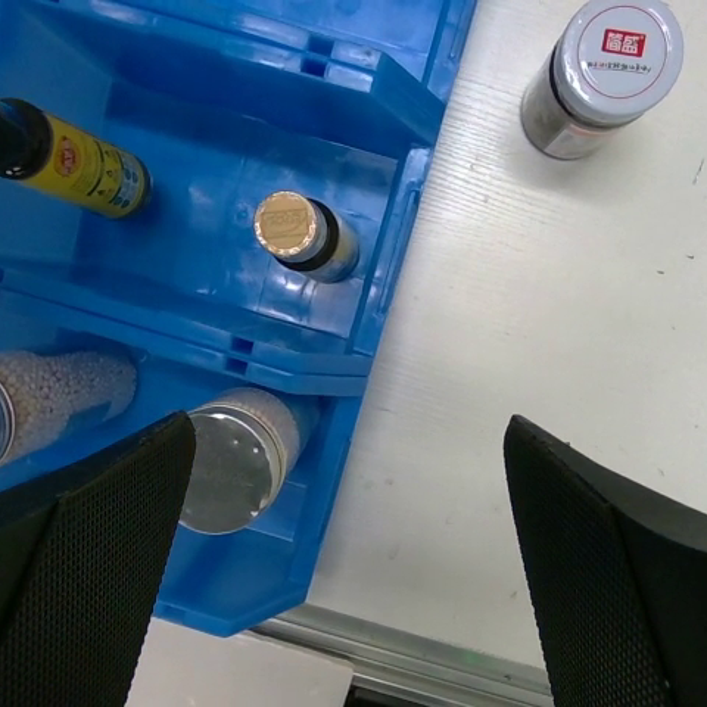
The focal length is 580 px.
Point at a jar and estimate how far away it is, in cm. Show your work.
Pixel: (611, 67)
Edge pixels: (555, 47), (650, 107)
Apparent size = √((650 − 555)² + (107 − 47)²) = 112 px
Actual size ≈ 5.6 cm
Depth = focal length × actual size ÷ apparent size = 580 × 5.6 ÷ 112 = 29.0 cm
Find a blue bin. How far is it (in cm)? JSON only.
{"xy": [242, 102], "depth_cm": 35.7}
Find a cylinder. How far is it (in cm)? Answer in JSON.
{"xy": [251, 433], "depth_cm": 25.5}
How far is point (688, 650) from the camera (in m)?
0.065
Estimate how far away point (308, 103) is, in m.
0.321
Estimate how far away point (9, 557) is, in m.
0.075
